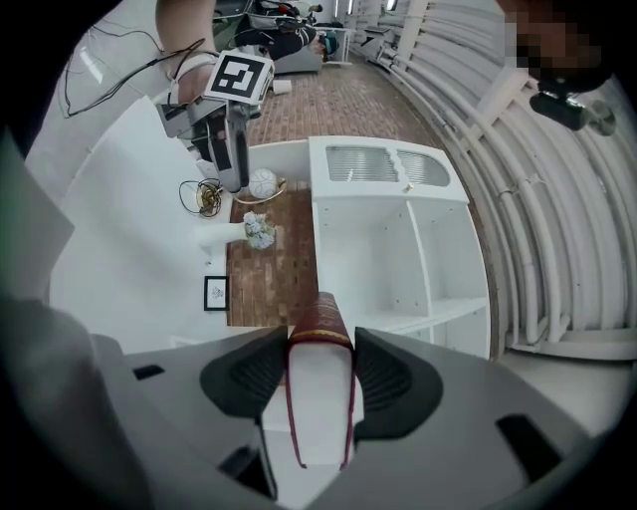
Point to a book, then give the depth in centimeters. (319, 383), 8.9 cm
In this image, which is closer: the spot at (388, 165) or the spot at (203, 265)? The spot at (388, 165) is nearer.
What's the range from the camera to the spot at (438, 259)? It's 65.7 cm away.
